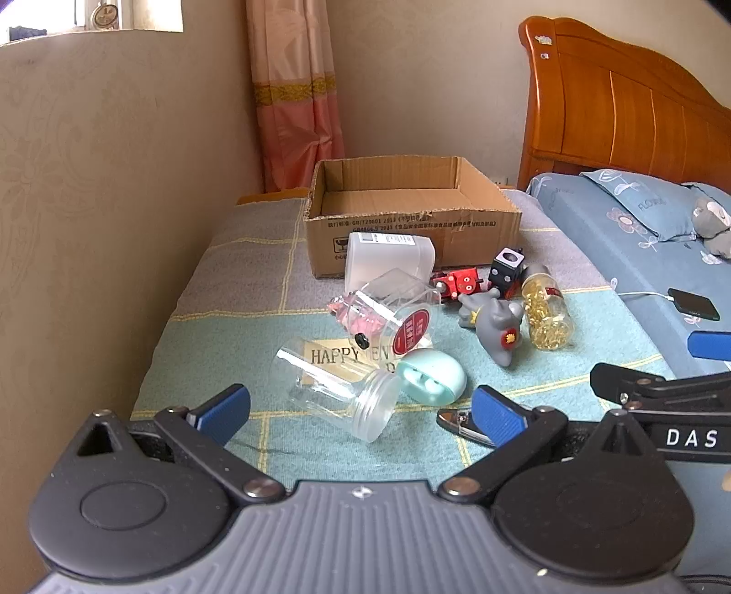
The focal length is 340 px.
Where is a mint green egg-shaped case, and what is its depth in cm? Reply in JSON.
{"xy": [432, 377], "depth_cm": 26.0}
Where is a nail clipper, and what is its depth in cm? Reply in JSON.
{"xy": [457, 425], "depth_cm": 24.1}
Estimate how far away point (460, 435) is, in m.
0.241
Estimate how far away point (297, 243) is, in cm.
46.1
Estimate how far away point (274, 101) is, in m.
0.749
